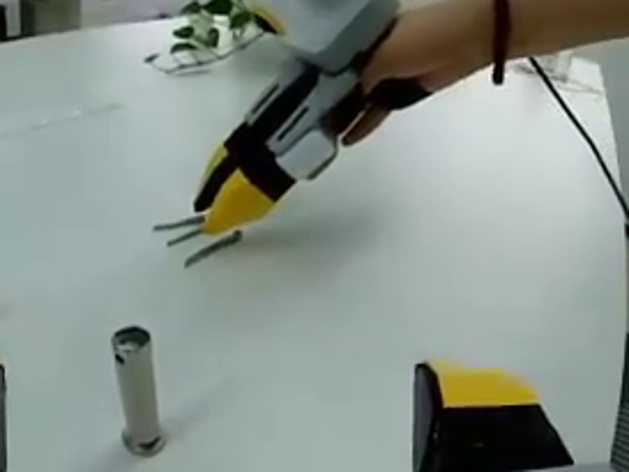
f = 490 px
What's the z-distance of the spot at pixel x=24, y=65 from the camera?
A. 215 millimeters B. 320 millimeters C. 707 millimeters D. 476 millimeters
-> C.
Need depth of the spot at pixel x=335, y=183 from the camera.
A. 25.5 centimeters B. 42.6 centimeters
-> B.
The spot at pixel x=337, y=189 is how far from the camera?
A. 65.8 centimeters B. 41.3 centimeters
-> B.
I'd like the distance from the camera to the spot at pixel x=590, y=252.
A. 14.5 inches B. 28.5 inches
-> A.
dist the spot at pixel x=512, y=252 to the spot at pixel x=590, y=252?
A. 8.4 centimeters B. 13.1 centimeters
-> A.
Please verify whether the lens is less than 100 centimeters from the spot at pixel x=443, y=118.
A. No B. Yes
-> B.
